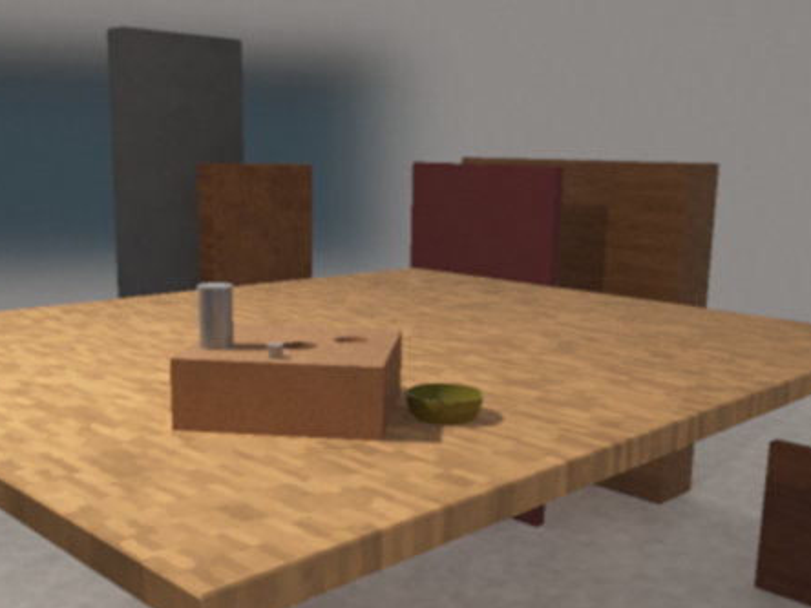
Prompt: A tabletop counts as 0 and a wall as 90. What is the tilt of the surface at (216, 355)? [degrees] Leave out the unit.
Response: 7

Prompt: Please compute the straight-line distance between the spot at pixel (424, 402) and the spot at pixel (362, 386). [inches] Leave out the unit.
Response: 3.1

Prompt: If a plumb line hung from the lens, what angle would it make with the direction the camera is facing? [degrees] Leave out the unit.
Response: 81

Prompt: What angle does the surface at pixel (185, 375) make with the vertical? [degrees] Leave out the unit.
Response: 0

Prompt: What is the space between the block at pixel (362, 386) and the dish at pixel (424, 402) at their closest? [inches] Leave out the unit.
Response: 0.5

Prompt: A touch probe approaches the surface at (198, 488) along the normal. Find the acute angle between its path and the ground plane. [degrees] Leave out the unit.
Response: 90

